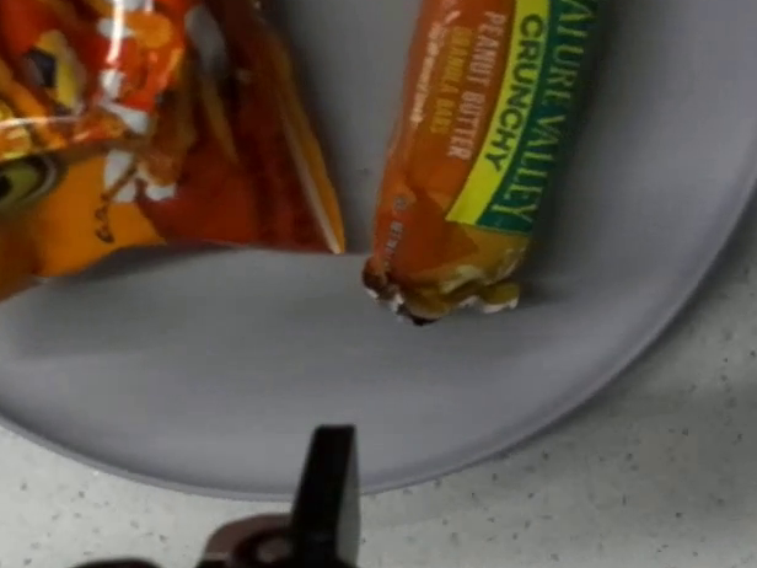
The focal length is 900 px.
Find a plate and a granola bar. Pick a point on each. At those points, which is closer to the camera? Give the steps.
Plate: at (227, 390), depth: about 26.9 cm
Granola bar: at (489, 107), depth: about 21.5 cm
Comparison: 21.5 < 26.9
Closer: granola bar
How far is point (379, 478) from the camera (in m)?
0.276
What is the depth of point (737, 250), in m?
0.257
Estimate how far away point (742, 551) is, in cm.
30.2
